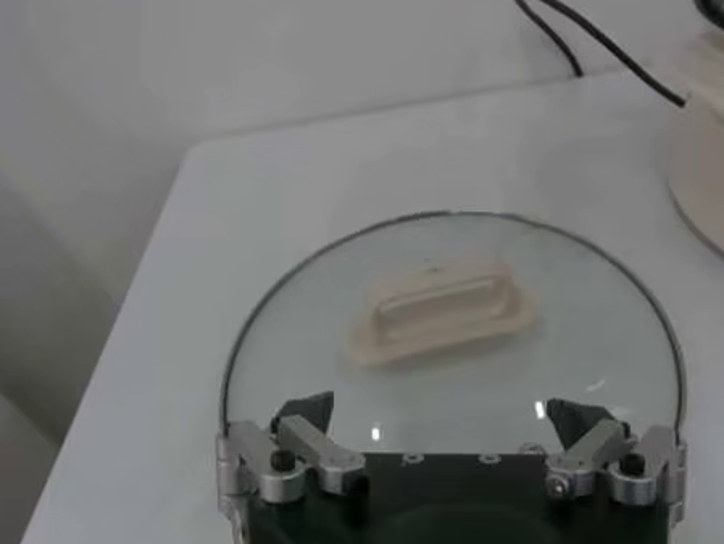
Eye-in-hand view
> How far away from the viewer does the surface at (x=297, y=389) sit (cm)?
About 33.6 cm
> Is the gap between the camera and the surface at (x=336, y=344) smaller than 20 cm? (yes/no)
No
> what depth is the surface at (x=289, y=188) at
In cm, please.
About 52.1 cm
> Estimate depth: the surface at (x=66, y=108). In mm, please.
About 603 mm
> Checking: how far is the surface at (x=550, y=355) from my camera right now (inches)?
About 12.4 in
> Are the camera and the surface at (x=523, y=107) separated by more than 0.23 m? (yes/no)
Yes
